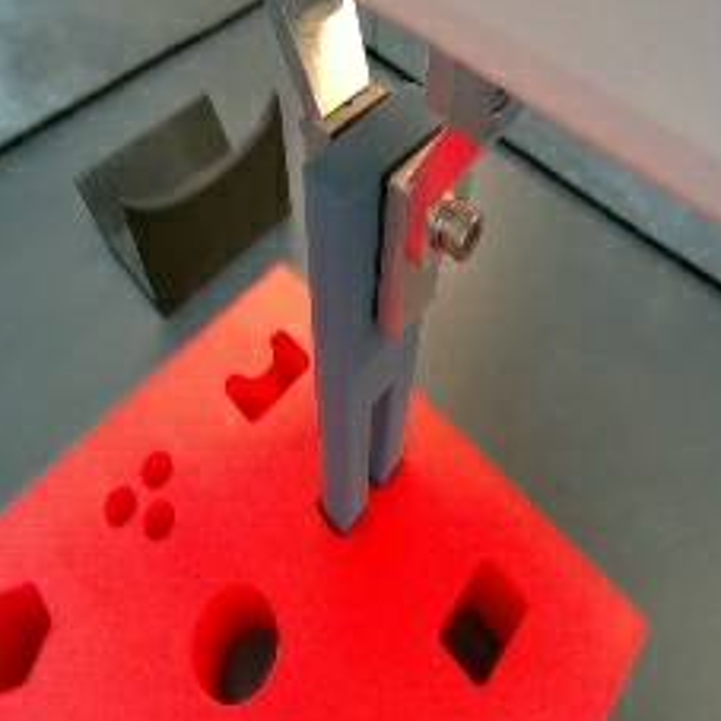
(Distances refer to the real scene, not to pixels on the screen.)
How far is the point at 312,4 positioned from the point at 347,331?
0.063m

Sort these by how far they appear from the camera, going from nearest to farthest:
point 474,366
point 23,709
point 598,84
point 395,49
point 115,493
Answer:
point 598,84 → point 23,709 → point 115,493 → point 474,366 → point 395,49

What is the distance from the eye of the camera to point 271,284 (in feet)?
0.961

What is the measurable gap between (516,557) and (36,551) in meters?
0.214

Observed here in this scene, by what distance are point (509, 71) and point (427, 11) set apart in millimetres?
14

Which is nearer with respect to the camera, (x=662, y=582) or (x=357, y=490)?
(x=357, y=490)

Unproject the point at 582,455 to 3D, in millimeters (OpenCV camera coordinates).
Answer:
(132, 43, 297)

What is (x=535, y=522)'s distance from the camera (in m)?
0.225

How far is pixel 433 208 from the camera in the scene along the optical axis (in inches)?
4.52

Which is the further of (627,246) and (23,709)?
(627,246)

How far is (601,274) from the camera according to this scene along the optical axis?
0.367m

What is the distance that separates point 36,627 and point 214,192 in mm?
216

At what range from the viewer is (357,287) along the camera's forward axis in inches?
5.28

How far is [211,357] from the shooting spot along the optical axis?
267 millimetres

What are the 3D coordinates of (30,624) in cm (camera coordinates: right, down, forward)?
(-15.3, 9.1, 22.0)

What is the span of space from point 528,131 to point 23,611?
429mm

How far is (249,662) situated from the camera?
0.236m

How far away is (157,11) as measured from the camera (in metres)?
0.493

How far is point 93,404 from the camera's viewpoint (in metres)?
0.312

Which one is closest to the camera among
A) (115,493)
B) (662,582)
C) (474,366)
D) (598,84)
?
(598,84)

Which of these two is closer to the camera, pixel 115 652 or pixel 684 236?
pixel 115 652

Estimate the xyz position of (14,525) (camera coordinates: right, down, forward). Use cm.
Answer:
(-16.0, 5.7, 22.1)

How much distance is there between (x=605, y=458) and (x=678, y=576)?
0.190ft
